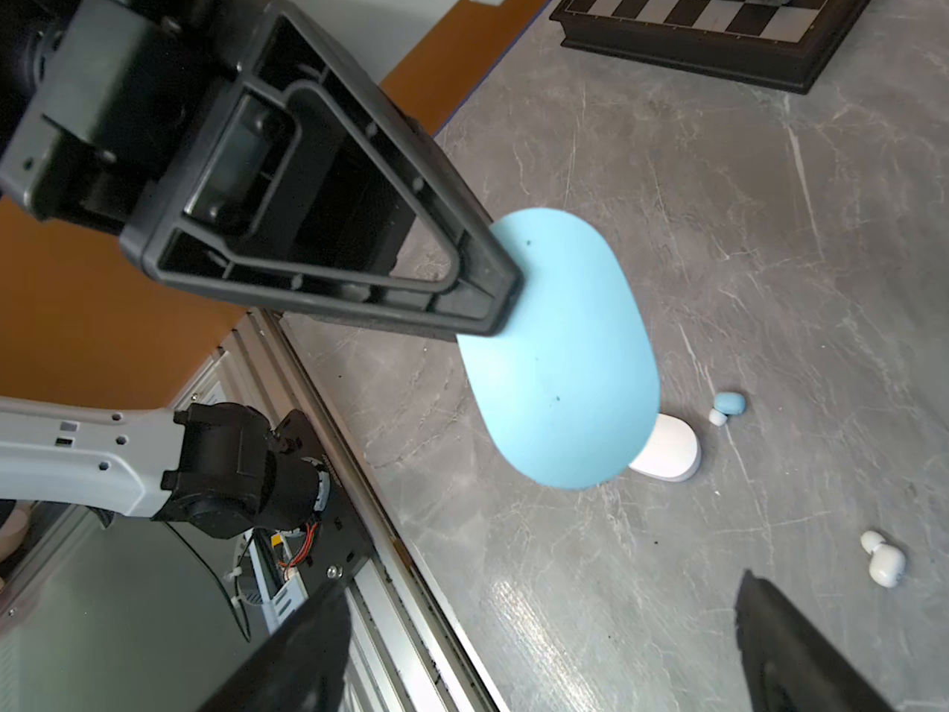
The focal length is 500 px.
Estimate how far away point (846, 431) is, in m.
0.33
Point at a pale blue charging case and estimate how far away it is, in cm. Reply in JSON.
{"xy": [567, 373], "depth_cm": 10.6}
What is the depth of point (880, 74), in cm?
42.4
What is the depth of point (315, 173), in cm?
12.4
